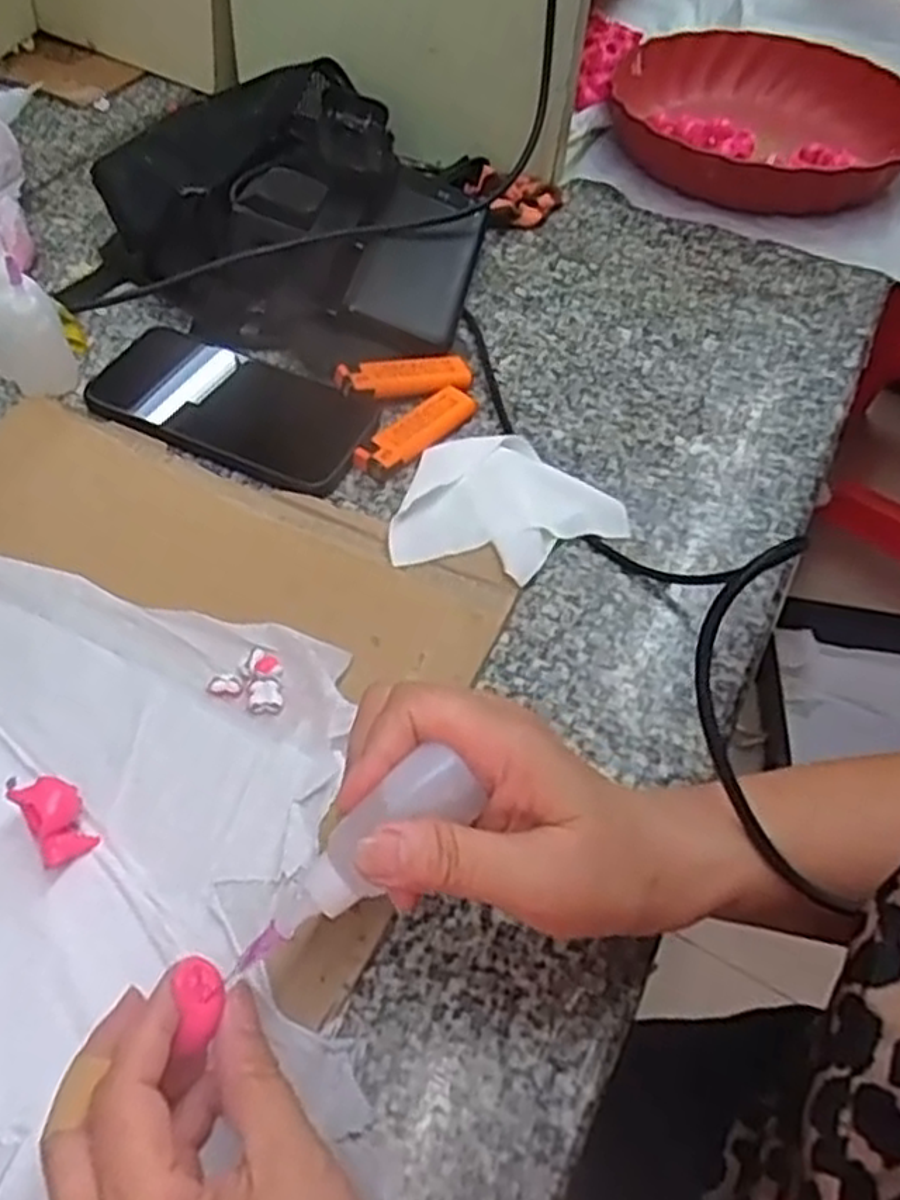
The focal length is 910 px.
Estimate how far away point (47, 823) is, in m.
0.339
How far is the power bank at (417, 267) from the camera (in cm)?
60.1
